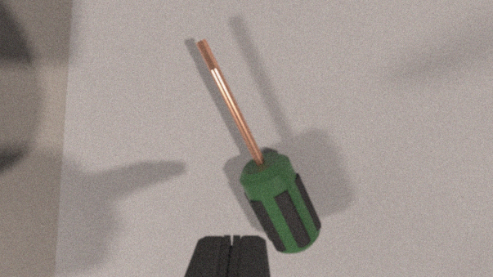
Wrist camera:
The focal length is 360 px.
<question>How much space is there between your fingertips and the screwdriver seen at column 270, row 181, in m?</question>
<answer>0.039 m.</answer>
<question>With respect to the gripper, is point column 54, row 78 located on the left or on the right?</question>
<answer>Left.</answer>
<question>How far is point column 54, row 78 from the tool's pointing line, up or down, in the wrist camera image, in m?</question>
<answer>Up: 0.026 m.</answer>
<question>How far does point column 179, row 212 sit from the gripper fingertips, in m?</question>
<answer>0.075 m.</answer>
<question>Ignoring left-right and up-down, how far ahead of the fingers along the tool axis is point column 54, row 78, in m?</question>
<answer>0.064 m.</answer>
